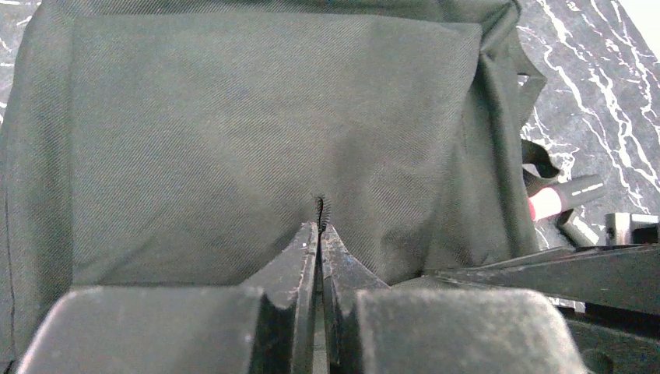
Query: How much further from the lens than point [108, 122] is point [569, 48] in metres?
Result: 0.213
Query: Estimate the camera's range to point [152, 183]. In metres, please.
Result: 0.155
Query: What distance separates point [299, 49] from the camera in metres?
Result: 0.184
Query: Compare the depth of point [517, 192] and point [85, 51]. Which is farther?
Result: point [517, 192]
Query: Tell me the distance from the viewpoint to point [500, 63]. In metres, please.
Result: 0.231
Query: Distance of point [517, 192] relative to point [85, 51] in metres?
Result: 0.256
Query: how far is point [152, 183] from point [108, 122] in real life
In metres, please.
Result: 0.037
